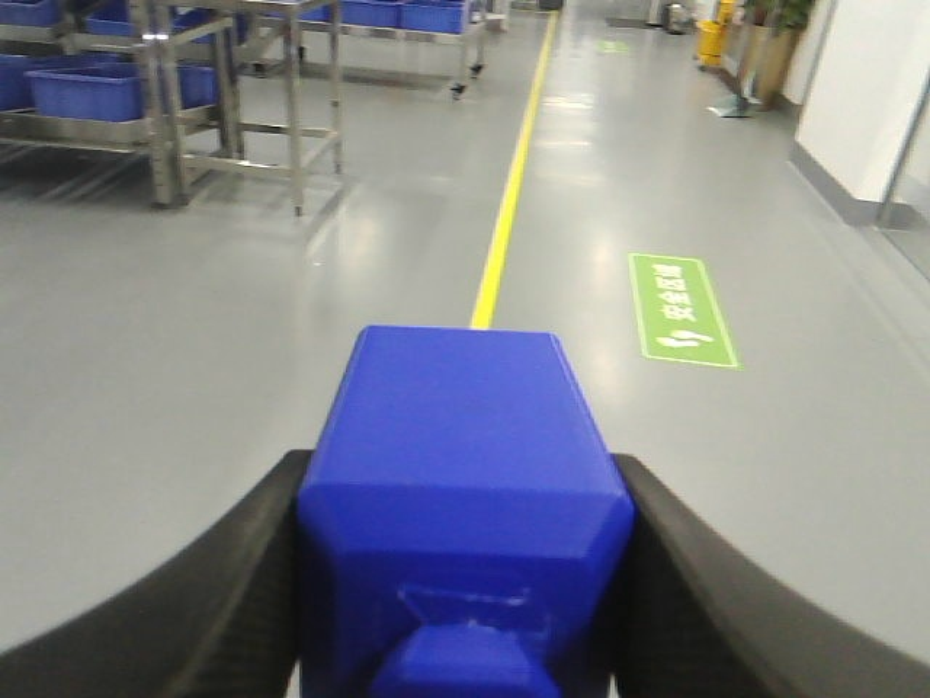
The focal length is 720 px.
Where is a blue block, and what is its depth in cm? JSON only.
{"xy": [462, 500], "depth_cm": 10.2}
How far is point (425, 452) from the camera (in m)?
0.11
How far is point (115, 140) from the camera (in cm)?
262.6
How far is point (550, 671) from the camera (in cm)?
9.4
